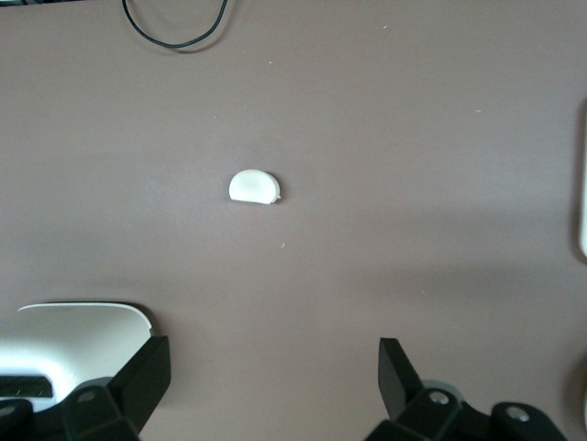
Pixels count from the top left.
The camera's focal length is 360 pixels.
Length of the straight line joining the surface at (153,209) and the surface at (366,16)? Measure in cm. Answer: approx. 38.4 centimetres
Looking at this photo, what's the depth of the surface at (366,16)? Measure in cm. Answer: approx. 45.6 centimetres
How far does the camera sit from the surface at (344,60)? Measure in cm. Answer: approx. 46.1 centimetres
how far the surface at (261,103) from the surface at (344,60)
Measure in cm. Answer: approx. 12.1 centimetres
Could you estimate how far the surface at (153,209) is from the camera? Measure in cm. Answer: approx. 49.8 centimetres
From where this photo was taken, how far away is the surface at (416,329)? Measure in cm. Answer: approx. 47.0 centimetres
